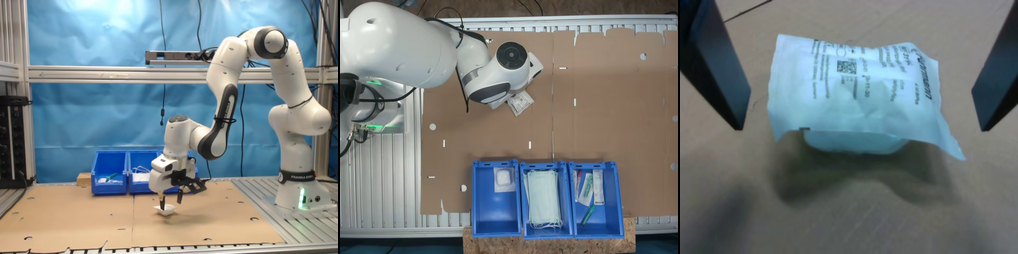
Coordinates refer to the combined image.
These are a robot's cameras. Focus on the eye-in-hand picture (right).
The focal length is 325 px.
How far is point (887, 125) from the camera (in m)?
0.13
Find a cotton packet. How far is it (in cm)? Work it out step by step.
Pixel: (857, 98)
Endpoints: (768, 89), (941, 101)
Span in pixels = sqrt((941 - 768)^2 + (101 - 89)^2) = 173 px
Real span: about 7.8 cm
Depth = focal length * real span / span in pixels = 325 * 7.8 / 173 = 14.7 cm
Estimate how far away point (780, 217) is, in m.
0.13
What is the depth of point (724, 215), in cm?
13.1
